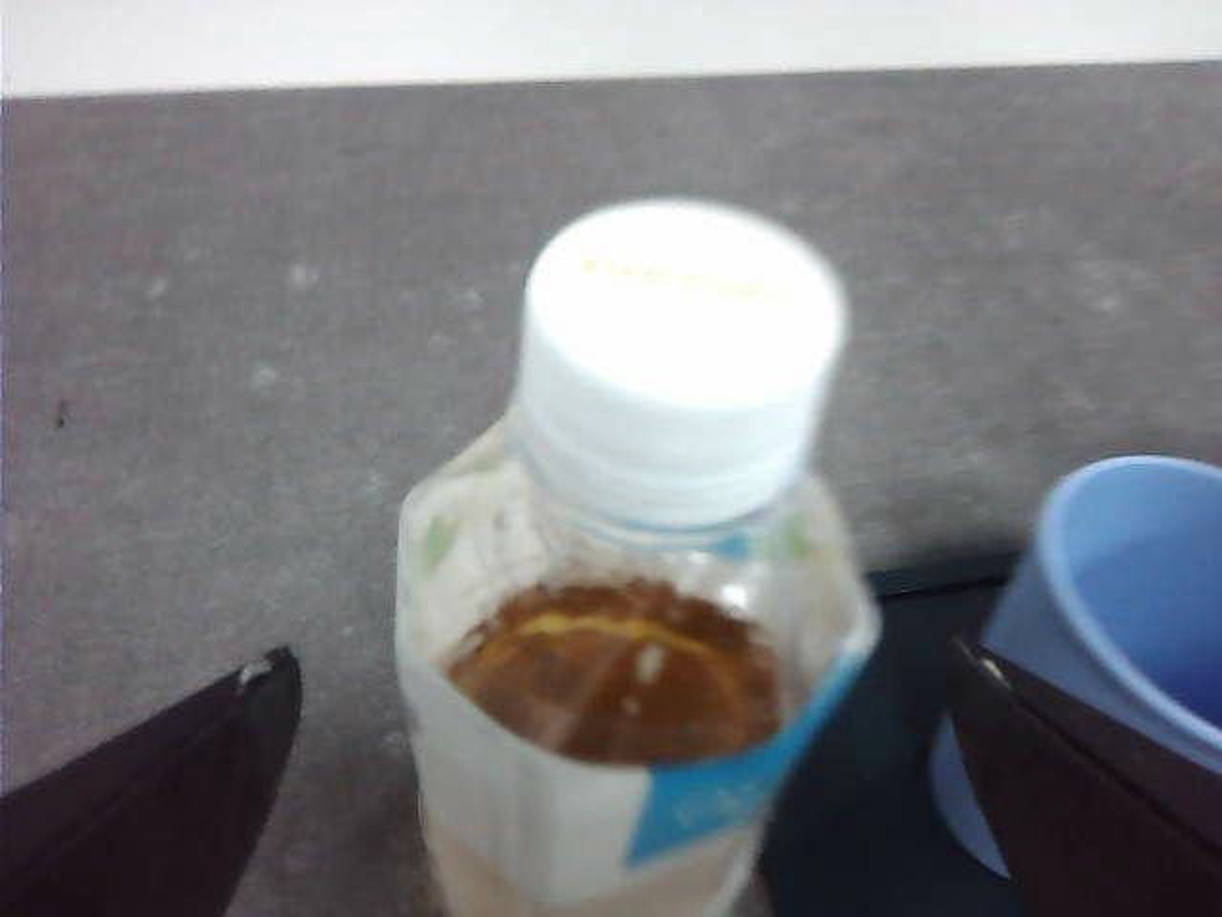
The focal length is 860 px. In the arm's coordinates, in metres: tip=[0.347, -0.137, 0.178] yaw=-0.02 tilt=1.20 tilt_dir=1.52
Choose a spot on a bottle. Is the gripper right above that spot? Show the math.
Bottle: at (631, 633)
Where the gripper would land: (632, 667)
Gap right in the picture ≈ -0.001 m
Gap up in the picture ≈ 0.003 m
Picture right, in the arm's axes = (cos(yaw), sin(yaw)) = (cos(-0.02), sin(-0.02)) = (1.000, -0.020)
Picture up, in the arm's axes = (-sin(yaw), cos(yaw)) = (0.020, 1.000)
Move = gap right * picture right + gap up * picture up = -0.001 * (1.000, -0.020) + 0.003 * (0.020, 1.000) = (-0.001, 0.003) m
New position = tip + move = (0.347, -0.137) + (-0.001, 0.003) = (0.346, -0.134) m
Distance to move = sqrt((-0.001)^2 + 0.003^2) = 0.003 m
Lined up (within 0.02 m)? 0.003 < 0.02, so yes
